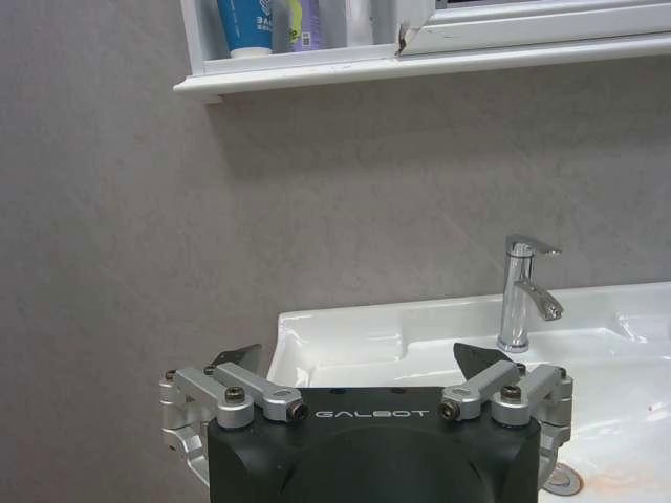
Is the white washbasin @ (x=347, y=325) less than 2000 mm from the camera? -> Yes
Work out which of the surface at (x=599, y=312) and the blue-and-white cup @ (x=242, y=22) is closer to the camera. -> The blue-and-white cup @ (x=242, y=22)
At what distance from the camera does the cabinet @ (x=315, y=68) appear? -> About 536 mm
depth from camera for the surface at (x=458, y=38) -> About 529 mm
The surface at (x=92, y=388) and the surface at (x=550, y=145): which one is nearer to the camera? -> The surface at (x=550, y=145)
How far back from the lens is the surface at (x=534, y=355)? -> About 670 mm
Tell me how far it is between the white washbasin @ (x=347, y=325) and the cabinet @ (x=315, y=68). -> About 413 mm
